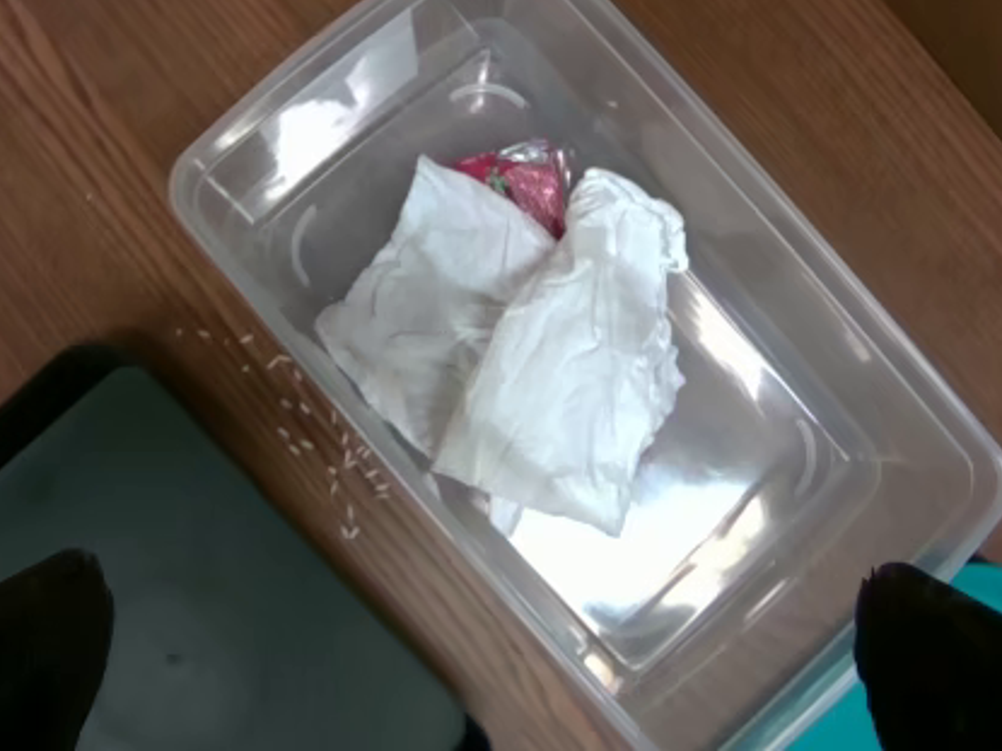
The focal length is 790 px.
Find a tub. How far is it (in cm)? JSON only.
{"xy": [872, 404], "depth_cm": 36.5}
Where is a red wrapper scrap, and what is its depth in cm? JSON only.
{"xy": [517, 175], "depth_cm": 38.7}
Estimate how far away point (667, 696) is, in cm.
39.0
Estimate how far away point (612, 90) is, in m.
0.361
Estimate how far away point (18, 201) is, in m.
0.389
